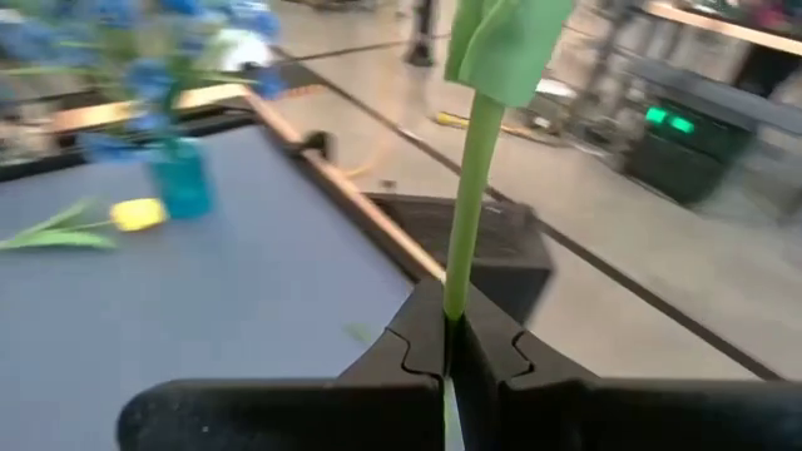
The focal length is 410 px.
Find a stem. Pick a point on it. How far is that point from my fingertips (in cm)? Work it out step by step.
Where the fingertips would meet: at (446, 296), depth ≈ 10.9 cm
Stem: at (485, 110), depth ≈ 7.3 cm
Ahead = object depth - fingertip depth = 7.3 - 10.9 = -3.6 cm
Right of the fingertips ≈ 0.4 cm
Down from the fingertips ≈ -4.0 cm
Total distance = √(ahead² + right² + down²) = √((-3.6)² + 0.4² + (-4.0)²) = 5.4 cm
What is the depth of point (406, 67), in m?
3.343
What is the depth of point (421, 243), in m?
0.911
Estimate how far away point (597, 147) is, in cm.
261.6
